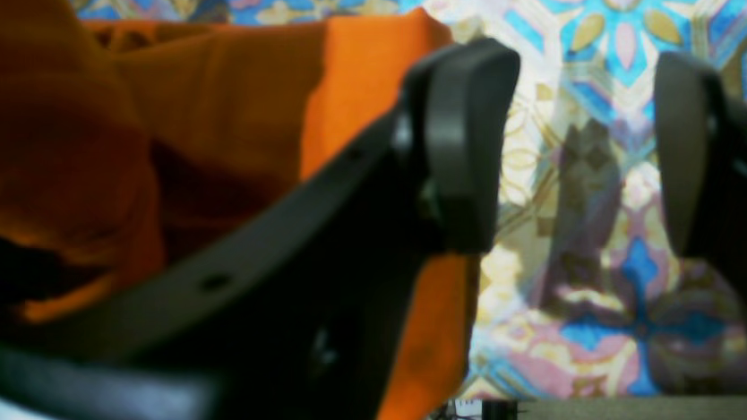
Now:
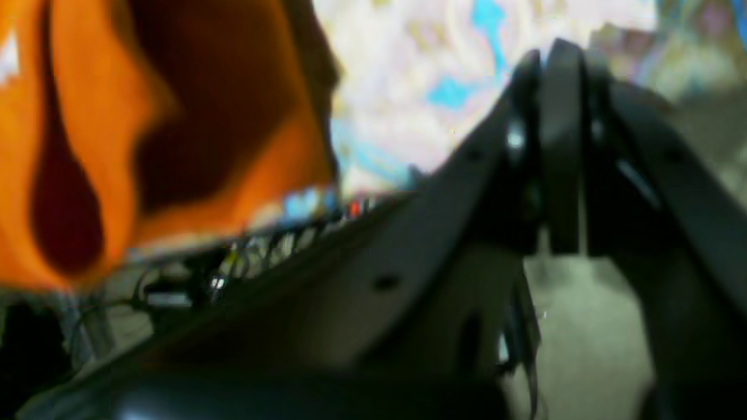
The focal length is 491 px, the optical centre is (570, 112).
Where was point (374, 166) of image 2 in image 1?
[501, 377]
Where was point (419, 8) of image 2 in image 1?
[579, 246]
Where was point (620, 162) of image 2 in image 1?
on the gripper
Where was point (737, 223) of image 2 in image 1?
on the gripper
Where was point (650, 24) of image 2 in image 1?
out of view
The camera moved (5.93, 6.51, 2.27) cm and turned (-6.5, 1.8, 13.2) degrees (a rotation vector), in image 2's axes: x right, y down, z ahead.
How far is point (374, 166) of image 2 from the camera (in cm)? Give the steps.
Same point in image 1: (501, 377)
Lens distortion: small
With the camera's turn undone = (501, 377) rotated by (6.5, -1.8, -13.2) degrees = (543, 320)
Shift in x = 543 - 374 = 169 px
Pixels from centre = 543 - 570 = -27 px
Depth = (focal length * move right - pixels from centre * move ahead) / shift = (491 * 5.93 - (-27) * 2.27) / 169 = (2911.63 - (-61.29)) / 169 = 2972.92 / 169 = 17.6 cm
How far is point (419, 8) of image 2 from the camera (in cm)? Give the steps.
Same point in image 1: (579, 246)
Lens distortion: small
With the camera's turn undone = (579, 246) rotated by (6.5, -1.8, -13.2) degrees = (587, 184)
Shift in y = 184 - 8 = 176 px
Pixels from centre = 184 - 112 = 72 px
Depth = (focal length * move down - pixels from centre * move ahead) / shift = (491 * 6.51 - 72 * 2.27) / 176 = (3196.41 - 163.44) / 176 = 3032.97 / 176 = 17.2 cm
